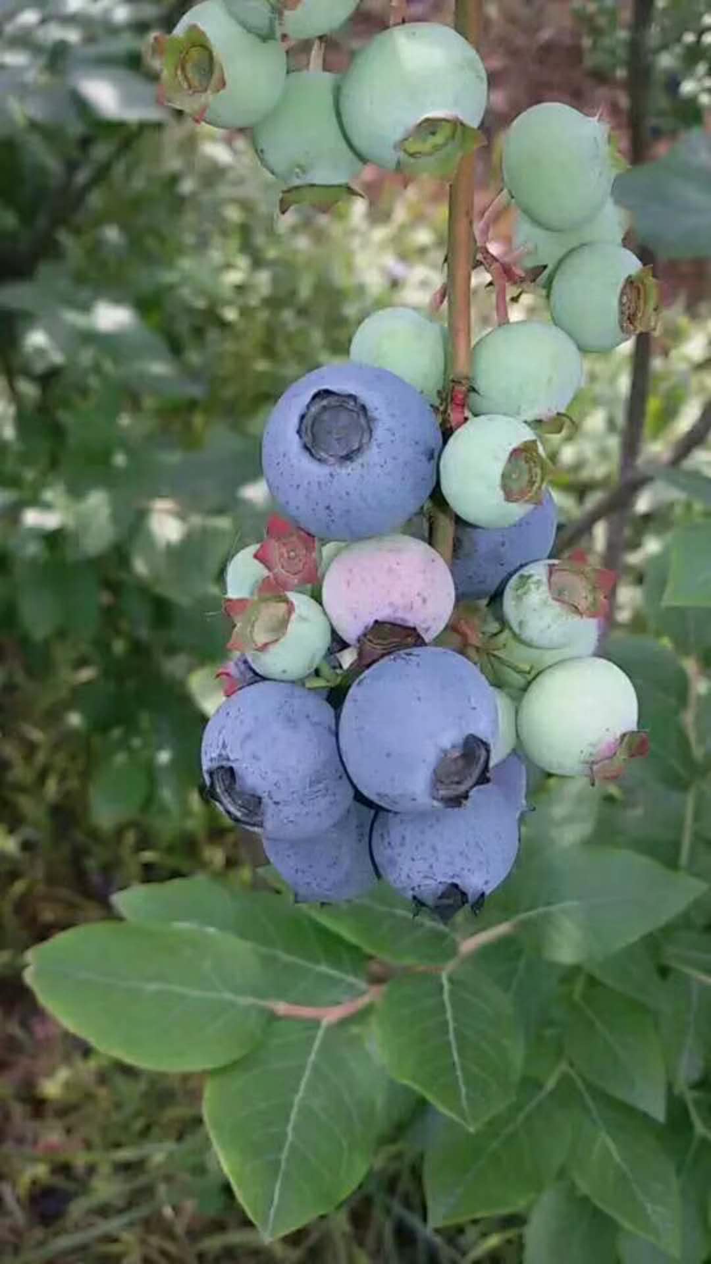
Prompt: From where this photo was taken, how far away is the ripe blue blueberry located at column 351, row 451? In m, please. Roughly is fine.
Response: Relative to the camera, the ripe blue blueberry located at column 351, row 451 sits at a depth of 0.19 m.

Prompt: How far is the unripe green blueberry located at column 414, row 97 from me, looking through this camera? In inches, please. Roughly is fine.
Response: Along the camera's viewing axis, the unripe green blueberry located at column 414, row 97 is 7 in out.

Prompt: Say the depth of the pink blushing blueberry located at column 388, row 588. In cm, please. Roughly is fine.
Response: The camera is separated from the pink blushing blueberry located at column 388, row 588 by 20 cm.

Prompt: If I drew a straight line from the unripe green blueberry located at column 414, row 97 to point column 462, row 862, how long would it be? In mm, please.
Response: The distance separating the unripe green blueberry located at column 414, row 97 and point column 462, row 862 is roughly 66 mm.

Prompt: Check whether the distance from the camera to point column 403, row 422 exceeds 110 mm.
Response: yes

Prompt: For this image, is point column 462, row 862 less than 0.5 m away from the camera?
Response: yes

